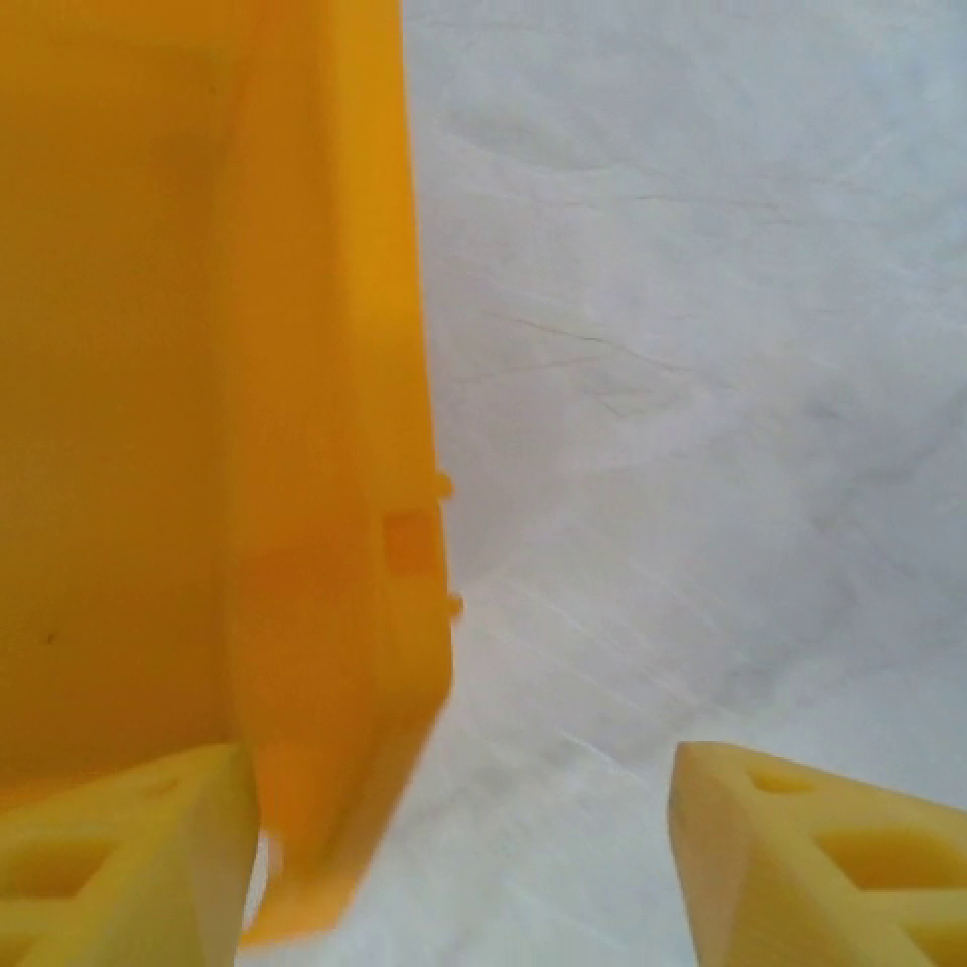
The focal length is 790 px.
Prompt: Sideways, where's the orange bin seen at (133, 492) compared to the fingertips, in cm? Use a full sentence.
Response: With respect to the gripper tips, the lateral displacement of the orange bin is 6.1cm to the left.

Prompt: how far do I still have to push forward to be even with the orange bin
In cm, please. Use a full sentence.
Response: The orange bin lies ahead of the gripper tips, along the gripper axis, by 6.5cm.

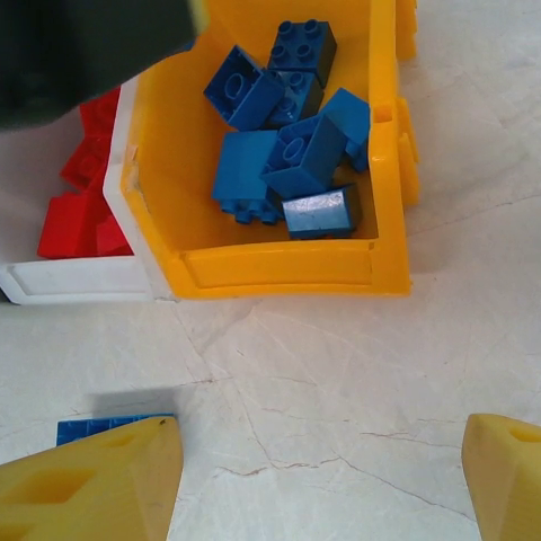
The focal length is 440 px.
Prompt: Sideways, where's the orange container seen at (210, 256) compared to the fingertips, in cm? Use a full sentence.
Response: With respect to the gripper tips, the lateral displacement of the orange container seen at (210, 256) is 5.1cm to the left.

Prompt: how far do I still have to push forward to be even with the orange container seen at (210, 256)
In cm, please. Use a full sentence.
Response: The orange container seen at (210, 256) lies ahead of the gripper tips, along the gripper axis, by 12.2cm.

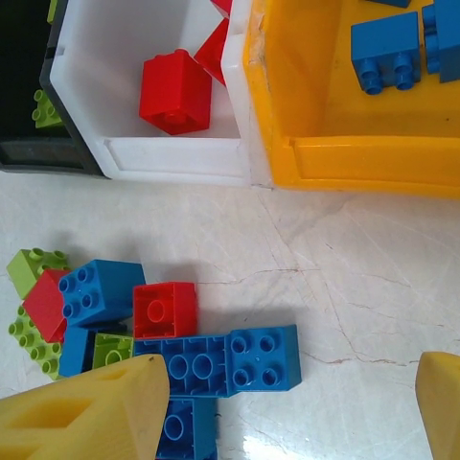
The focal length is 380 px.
Prompt: Sideways, where's the lime brick seen at (26, 267) compared to the fingertips, in cm? Use a full sentence.
Response: With respect to the gripper tips, the lateral displacement of the lime brick seen at (26, 267) is 18.1cm to the left.

Prompt: how far do I still have to push forward to be even with the lime brick seen at (26, 267)
In cm, please. Use a full sentence.
Response: The lime brick seen at (26, 267) lies ahead of the gripper tips, along the gripper axis, by 15.1cm.

